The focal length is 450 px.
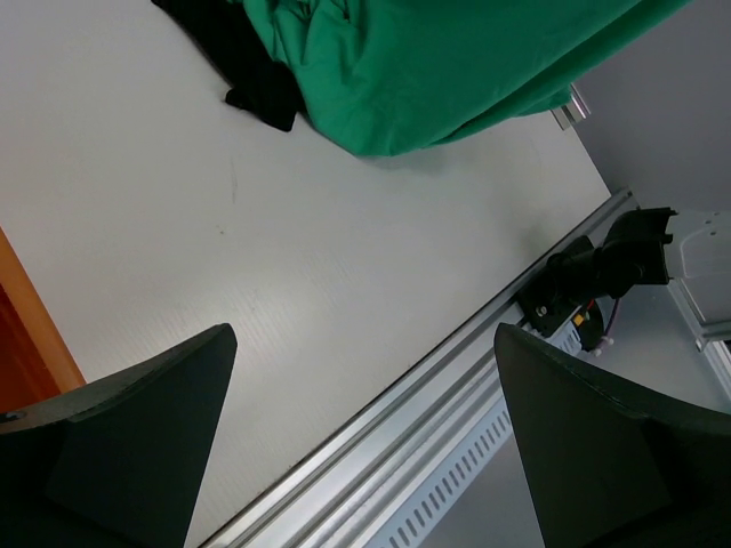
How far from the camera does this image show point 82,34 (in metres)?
0.37

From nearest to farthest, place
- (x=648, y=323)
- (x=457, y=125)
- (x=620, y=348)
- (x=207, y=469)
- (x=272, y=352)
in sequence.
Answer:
1. (x=207, y=469)
2. (x=272, y=352)
3. (x=457, y=125)
4. (x=620, y=348)
5. (x=648, y=323)

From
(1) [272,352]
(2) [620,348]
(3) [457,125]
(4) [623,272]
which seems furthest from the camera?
(2) [620,348]

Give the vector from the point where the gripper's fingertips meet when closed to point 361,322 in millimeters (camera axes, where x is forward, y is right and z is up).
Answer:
(290, -5, -23)

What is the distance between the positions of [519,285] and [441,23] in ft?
1.05

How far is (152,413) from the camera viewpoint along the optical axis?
0.09 metres

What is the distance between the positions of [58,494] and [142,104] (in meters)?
0.39

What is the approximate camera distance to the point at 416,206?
51.7cm

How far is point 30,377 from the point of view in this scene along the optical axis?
28.6 centimetres

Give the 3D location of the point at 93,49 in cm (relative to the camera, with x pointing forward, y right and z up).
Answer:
(37.1, -23.0, 19.4)

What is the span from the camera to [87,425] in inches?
2.87

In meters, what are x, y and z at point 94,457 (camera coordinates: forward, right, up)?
(0.075, -0.046, -0.030)

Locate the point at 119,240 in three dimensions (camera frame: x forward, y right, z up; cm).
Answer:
(34.5, -19.3, 3.2)

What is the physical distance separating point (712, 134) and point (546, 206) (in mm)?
285

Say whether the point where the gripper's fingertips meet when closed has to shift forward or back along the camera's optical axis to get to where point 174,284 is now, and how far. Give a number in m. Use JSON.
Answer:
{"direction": "forward", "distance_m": 0.208}

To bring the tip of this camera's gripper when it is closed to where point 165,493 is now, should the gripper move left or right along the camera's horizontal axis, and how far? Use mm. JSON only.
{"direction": "left", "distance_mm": 44}

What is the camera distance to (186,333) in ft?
1.16

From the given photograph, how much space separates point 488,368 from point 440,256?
13.8cm

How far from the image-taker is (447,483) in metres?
0.44

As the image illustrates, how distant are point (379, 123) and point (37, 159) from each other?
1.005 feet

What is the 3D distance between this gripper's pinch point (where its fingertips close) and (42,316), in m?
0.12

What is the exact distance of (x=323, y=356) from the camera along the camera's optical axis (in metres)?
0.41

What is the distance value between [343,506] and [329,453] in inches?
1.76

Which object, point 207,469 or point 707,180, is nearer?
point 207,469

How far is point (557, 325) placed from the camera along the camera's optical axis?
57.7 cm

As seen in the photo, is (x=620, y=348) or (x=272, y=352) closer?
(x=272, y=352)

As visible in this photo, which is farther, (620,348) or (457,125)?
(620,348)
